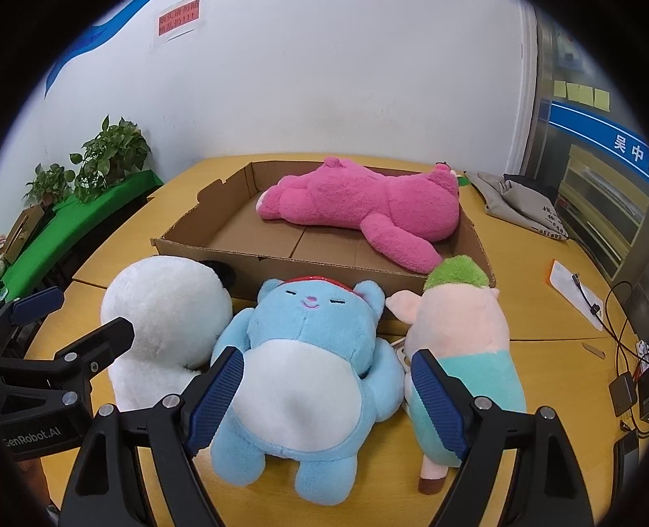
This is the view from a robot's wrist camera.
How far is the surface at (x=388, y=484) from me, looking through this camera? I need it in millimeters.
roughly 151 mm
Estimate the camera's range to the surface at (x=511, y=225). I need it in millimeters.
roughly 514 mm
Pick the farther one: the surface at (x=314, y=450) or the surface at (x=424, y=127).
the surface at (x=424, y=127)
